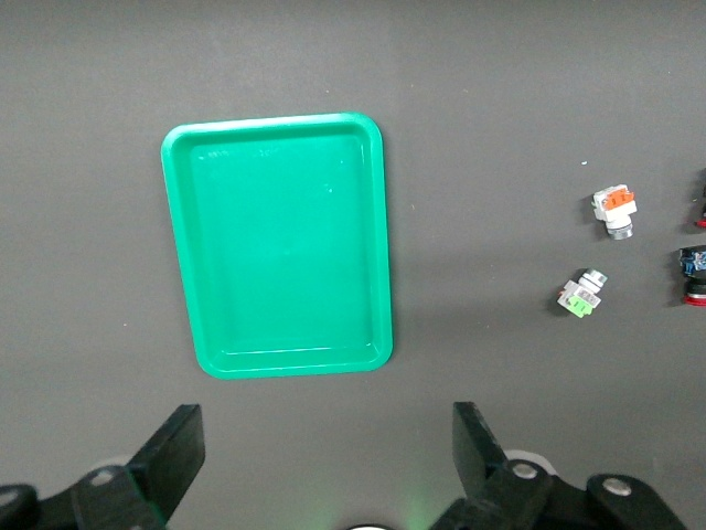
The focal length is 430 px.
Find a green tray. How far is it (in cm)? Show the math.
Location: (278, 198)
Endpoints: (269, 118), (287, 374)
Size in pixels = √((287 − 269)² + (374 − 118)²) = 257 px
True size ≈ 32.9 cm
Depth = focal length × true size / size in pixels = 430 × 32.9 / 257 = 55.0 cm
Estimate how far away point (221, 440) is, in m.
0.638
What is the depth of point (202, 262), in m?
0.556
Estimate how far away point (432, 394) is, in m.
0.619
